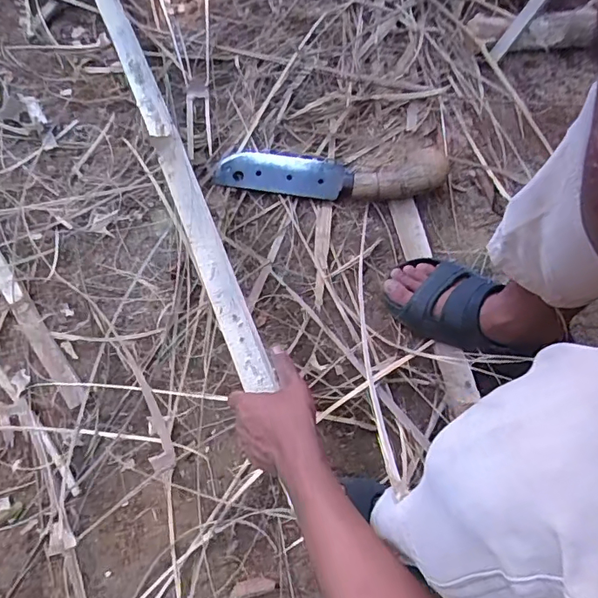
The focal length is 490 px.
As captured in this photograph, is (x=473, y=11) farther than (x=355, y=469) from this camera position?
Yes

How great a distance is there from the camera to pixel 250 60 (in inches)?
35.46

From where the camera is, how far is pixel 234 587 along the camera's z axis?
2.087ft

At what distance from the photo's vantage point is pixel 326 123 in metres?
0.866

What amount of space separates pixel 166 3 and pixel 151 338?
710mm

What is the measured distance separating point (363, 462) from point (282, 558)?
6.44 inches

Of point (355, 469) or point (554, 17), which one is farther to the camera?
point (554, 17)

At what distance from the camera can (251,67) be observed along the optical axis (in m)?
0.893

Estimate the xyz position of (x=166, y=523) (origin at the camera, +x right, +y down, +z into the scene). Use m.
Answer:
(-0.178, 0.303, 0.663)

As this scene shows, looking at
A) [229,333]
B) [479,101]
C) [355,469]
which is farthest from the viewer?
[479,101]

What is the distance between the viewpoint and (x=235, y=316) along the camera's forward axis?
0.594 m

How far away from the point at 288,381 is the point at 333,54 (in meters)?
0.668

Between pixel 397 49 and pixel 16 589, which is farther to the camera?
pixel 397 49

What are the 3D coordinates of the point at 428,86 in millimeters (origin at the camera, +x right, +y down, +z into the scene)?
(232, -381, 883)

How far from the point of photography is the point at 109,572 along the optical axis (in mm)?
643

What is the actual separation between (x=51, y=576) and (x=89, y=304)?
36.8 centimetres

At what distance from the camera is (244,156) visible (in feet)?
2.755

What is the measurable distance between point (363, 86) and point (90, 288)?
1.907 ft

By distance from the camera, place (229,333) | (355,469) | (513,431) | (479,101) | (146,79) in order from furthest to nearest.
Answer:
1. (479,101)
2. (146,79)
3. (355,469)
4. (229,333)
5. (513,431)

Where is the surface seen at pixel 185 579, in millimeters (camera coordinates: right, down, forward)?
(-146, 359, 629)

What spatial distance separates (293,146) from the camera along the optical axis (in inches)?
33.48

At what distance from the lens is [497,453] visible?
223mm

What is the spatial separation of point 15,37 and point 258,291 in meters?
0.699
